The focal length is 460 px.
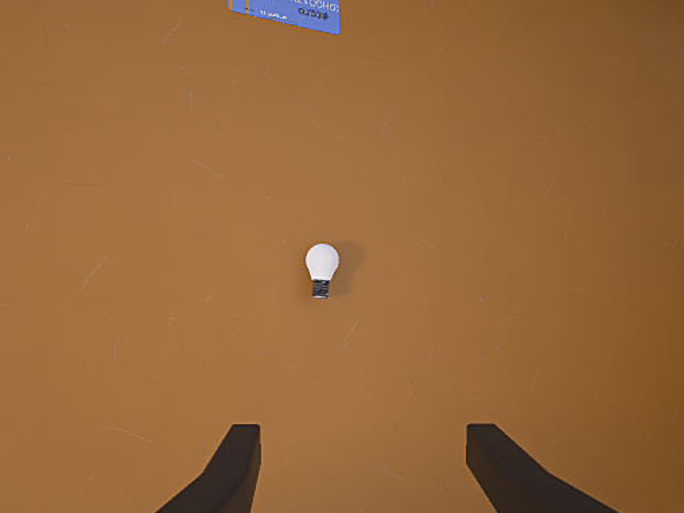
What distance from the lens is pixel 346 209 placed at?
1.087 ft

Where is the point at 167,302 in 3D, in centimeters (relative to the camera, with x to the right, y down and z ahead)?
(-10.6, 2.8, 26.9)

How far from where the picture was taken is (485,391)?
35.5 cm

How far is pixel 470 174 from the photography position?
1.266 feet

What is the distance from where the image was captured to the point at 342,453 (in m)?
0.299

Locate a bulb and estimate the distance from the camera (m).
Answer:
(321, 268), 0.295 m

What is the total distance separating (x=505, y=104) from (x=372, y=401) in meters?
0.284

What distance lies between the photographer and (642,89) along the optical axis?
504 millimetres

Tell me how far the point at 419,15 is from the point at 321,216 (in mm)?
204

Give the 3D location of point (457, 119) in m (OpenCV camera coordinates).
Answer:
(0.095, -0.114, 0.390)

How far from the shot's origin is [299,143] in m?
0.324

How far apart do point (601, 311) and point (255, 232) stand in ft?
1.042

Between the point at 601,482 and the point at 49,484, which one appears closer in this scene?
the point at 49,484

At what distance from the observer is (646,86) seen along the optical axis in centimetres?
50.8

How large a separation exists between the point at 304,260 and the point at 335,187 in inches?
2.35

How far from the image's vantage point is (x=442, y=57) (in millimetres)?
395

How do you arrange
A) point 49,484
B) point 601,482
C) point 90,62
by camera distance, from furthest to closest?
point 601,482, point 90,62, point 49,484
